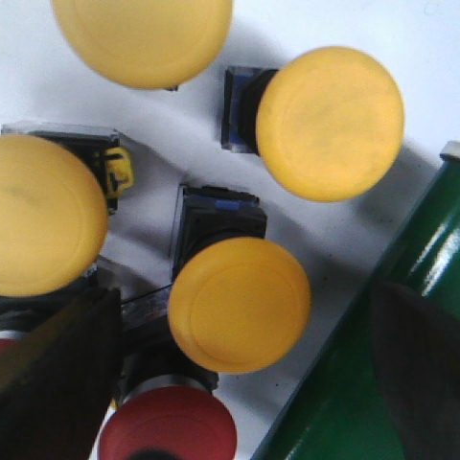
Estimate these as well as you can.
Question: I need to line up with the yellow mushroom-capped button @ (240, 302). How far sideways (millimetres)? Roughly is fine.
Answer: 1 mm to the left

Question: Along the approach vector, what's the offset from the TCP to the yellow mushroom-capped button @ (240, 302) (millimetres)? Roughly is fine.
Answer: ~10 mm

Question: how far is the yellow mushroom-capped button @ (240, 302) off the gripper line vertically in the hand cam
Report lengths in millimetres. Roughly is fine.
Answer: 6 mm up

